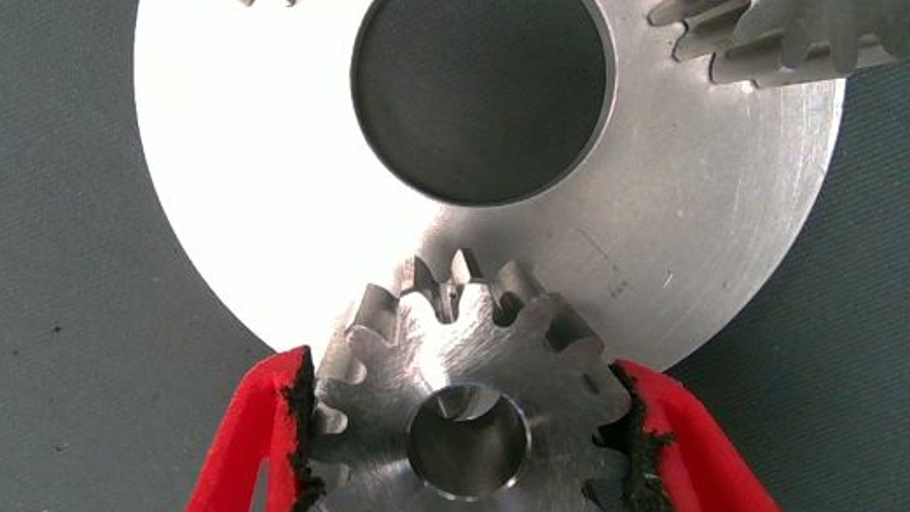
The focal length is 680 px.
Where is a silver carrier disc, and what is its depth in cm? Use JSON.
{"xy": [687, 196], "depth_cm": 13.0}
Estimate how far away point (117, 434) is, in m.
0.146
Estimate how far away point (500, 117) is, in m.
0.134
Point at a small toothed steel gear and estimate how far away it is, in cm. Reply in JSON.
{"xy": [458, 441], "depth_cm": 9.2}
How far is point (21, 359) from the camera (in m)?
0.145
